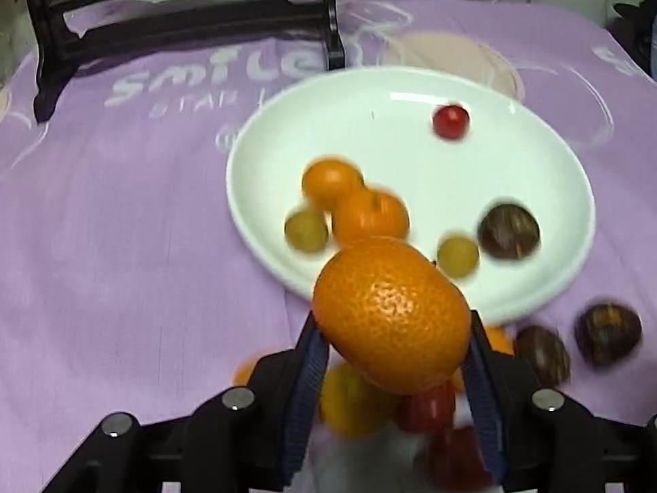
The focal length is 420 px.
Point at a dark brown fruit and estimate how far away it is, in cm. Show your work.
Position in the image: (508, 230)
Edge pixels: (508, 201), (508, 261)
Size in pixels = 261 - 201 = 60 px
Physical size ≈ 3.9 cm
Distance = focal length * physical size / size in pixels = 420 * 3.9 / 60 = 27.3 cm
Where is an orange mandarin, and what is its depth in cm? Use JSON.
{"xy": [391, 317], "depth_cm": 9.2}
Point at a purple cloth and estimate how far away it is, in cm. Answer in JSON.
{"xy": [51, 225], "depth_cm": 24.0}
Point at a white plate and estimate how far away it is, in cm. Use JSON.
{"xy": [459, 163], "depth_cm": 32.7}
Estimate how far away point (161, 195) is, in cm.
27.6
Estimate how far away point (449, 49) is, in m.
0.44
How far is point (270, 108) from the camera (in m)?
0.31
